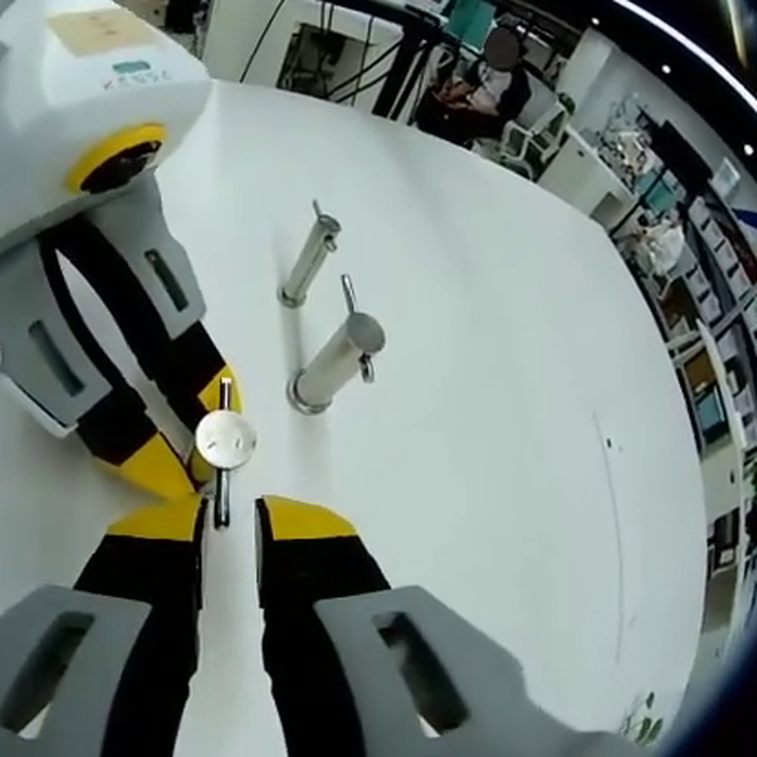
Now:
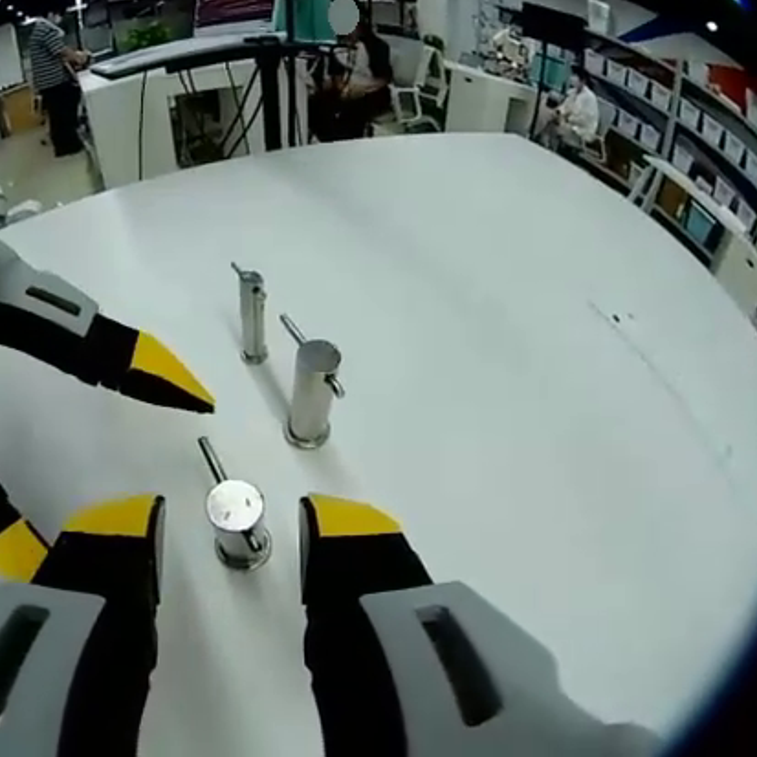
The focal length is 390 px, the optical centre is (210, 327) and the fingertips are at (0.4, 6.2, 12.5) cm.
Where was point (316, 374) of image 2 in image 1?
[353, 348]
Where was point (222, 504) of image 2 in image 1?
[211, 432]
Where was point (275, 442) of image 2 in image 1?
[278, 390]
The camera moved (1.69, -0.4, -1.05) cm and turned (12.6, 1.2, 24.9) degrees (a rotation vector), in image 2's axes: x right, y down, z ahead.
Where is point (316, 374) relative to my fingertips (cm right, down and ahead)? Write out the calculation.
In image 1: (353, 348)
Lens distortion: too large to triangulate
Estimated depth: about 15.8 cm
Right of the camera = (x - centre x) * depth / focal length = (316 - 210) * 15.8 / 390 = 4.3 cm
Down from the camera = (y - centre y) * depth / focal length = (374 - 327) * 15.8 / 390 = 1.9 cm
Offset = (right, down, depth) - fingertips = (4.3, 1.9, 15.8) - (0.4, 6.2, 12.5) = (3.9, -4.3, 3.3) cm
Would closing now pinch that exact spot? no
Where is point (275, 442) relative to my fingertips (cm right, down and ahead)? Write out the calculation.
In image 1: (278, 390)
Lens distortion: small
With the camera's turn undone = (278, 390) rotated by (-12.6, -1.2, -24.9) degrees = (313, 444)
Parallax in x = 313 - 275 = 38 px
Pixels from centre = 313 - 210 = 103 px
Depth = (focal length * move right - pixels from centre * move ahead) / parallax = (390 * 1.69 - 103 * (-1.05)) / 38 = (659.1 - (-108.15)) / 38 = 767.25 / 38 = 20.2 cm
Right of the camera: about 3.5 cm
Down from the camera: about 6.2 cm
Offset = (right, down, depth) - fingertips = (3.5, 6.2, 20.2) - (0.4, 6.2, 12.5) = (3.1, 0.0, 7.7) cm
Would closing now pinch that exact spot? no
